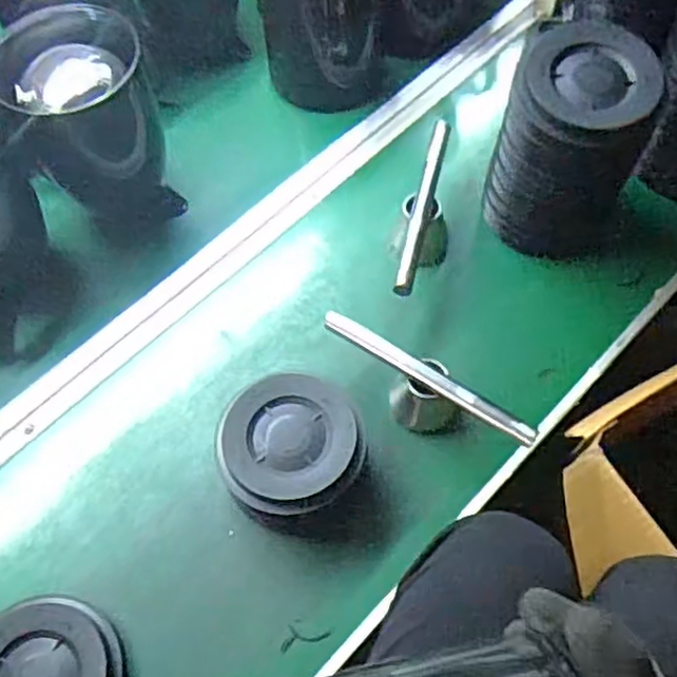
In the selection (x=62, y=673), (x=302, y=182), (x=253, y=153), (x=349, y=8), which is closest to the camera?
(x=62, y=673)

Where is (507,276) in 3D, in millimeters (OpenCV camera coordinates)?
(174, -63, 737)

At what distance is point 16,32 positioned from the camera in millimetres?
634

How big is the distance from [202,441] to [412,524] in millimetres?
202

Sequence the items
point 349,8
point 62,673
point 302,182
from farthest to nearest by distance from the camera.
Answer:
1. point 302,182
2. point 349,8
3. point 62,673

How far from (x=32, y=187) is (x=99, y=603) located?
1.241ft

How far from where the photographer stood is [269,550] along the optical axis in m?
0.60

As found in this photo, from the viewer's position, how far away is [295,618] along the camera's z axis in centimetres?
57.8

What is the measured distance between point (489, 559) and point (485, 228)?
36.4cm

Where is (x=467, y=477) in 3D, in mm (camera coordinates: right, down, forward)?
(119, 127, 656)

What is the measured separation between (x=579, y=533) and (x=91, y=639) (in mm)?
432

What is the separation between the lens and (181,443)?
64.9 cm

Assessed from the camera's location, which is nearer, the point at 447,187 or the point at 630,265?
the point at 630,265

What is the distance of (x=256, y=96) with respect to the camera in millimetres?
859

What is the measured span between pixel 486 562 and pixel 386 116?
0.50 metres

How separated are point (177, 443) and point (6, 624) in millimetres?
195

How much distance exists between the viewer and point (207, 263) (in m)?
0.74

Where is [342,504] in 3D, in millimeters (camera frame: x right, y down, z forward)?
(3, 142, 611)

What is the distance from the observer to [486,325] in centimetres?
70.8

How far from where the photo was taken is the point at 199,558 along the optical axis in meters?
0.60

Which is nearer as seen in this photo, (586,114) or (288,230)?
(586,114)

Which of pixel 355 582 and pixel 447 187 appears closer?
pixel 355 582

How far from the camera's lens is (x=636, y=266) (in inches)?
28.34
